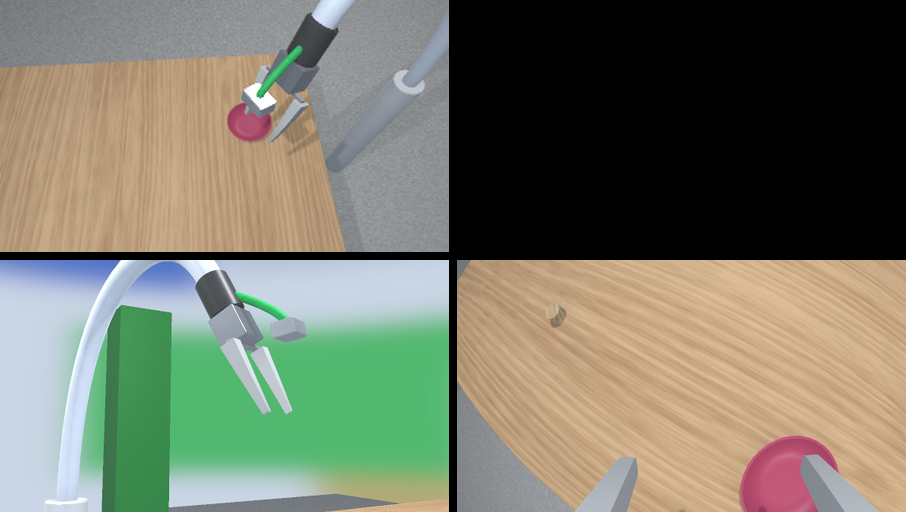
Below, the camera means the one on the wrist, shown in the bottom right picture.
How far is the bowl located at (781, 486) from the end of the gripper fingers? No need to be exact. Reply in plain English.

Distance from the fingertips to the bowl located at (781, 486): 209 millimeters.

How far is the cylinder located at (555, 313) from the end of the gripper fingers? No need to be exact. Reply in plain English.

Distance from the fingertips to the cylinder located at (555, 313): 333 millimeters.

